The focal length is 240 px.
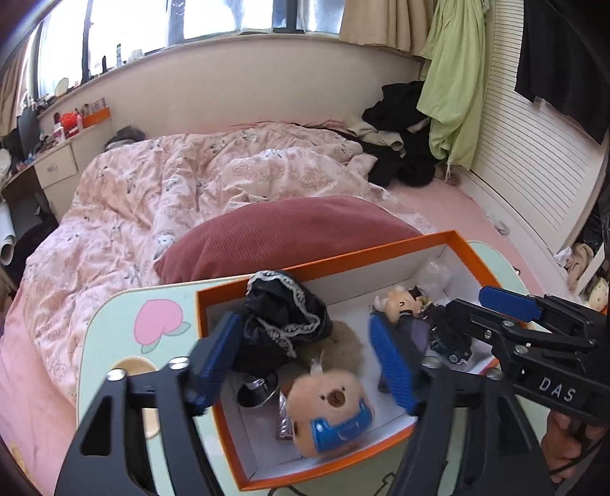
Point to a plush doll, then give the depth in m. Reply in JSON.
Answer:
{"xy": [328, 405], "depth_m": 0.108}

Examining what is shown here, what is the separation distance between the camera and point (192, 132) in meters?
1.08

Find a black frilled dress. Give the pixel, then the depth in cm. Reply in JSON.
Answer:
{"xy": [282, 321], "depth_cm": 13.6}

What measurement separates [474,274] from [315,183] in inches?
17.06

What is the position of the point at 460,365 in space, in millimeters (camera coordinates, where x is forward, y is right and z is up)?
(161, 143, -99)

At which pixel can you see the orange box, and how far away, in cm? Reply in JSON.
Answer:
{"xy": [343, 260], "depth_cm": 17.3}

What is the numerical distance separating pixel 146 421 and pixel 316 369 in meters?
0.16

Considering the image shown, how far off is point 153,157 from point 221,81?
662mm

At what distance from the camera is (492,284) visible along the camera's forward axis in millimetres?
163

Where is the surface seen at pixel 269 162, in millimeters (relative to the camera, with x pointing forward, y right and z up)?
(540, -82, 229)

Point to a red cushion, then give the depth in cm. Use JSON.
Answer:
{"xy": [297, 229], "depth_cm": 27.4}

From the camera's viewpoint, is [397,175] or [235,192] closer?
[235,192]

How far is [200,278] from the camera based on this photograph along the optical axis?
24.1cm

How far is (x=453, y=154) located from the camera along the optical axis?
2.572ft

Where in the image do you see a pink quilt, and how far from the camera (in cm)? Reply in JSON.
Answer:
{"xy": [172, 191], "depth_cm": 52.1}

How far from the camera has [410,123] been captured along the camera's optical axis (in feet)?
3.13

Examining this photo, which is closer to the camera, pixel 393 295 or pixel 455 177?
pixel 393 295

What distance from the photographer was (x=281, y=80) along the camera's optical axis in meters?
0.98

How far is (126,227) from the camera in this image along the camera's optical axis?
52.6cm

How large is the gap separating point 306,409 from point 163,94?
144.4cm

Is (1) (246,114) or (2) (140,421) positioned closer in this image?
(2) (140,421)

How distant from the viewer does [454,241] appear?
0.664 feet
